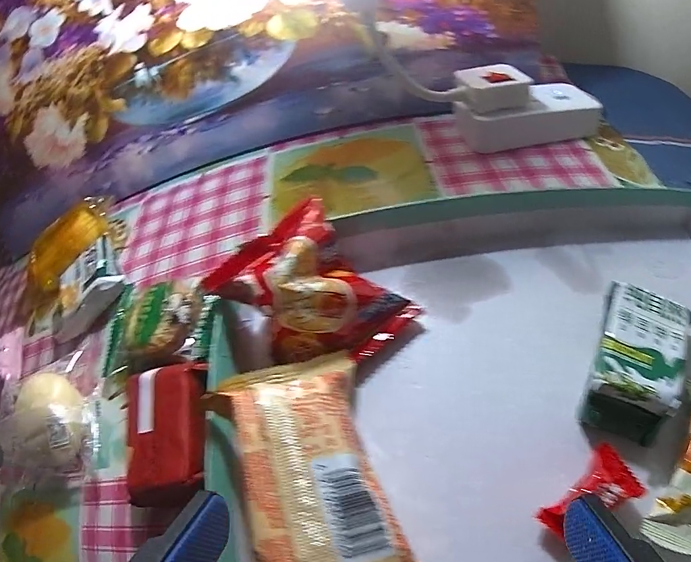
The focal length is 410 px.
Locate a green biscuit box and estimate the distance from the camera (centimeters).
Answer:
[637, 365], 13.2 centimeters

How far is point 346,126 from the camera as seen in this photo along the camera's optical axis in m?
0.33

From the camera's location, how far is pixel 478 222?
8.37 inches

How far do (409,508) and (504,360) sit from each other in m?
0.08

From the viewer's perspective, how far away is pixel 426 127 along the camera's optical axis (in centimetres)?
31.3

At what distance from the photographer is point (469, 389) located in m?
0.17

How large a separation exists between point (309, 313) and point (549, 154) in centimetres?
22.2

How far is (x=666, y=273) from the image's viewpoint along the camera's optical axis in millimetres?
185

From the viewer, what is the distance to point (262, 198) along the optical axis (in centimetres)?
29.2

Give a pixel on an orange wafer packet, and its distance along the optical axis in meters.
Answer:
(314,477), 0.126 meters

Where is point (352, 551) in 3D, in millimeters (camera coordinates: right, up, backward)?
(0, -89, -113)

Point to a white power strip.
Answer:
(525, 108)

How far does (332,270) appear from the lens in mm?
197

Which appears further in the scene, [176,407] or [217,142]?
[217,142]

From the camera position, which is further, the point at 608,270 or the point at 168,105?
the point at 168,105

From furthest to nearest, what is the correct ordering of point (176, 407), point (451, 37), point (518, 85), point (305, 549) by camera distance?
point (451, 37), point (518, 85), point (176, 407), point (305, 549)

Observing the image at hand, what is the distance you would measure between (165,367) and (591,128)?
1.123 ft

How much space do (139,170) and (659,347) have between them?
41.3cm

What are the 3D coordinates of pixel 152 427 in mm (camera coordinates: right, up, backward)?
(-94, -64, -168)

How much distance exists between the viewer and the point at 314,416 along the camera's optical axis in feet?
0.46
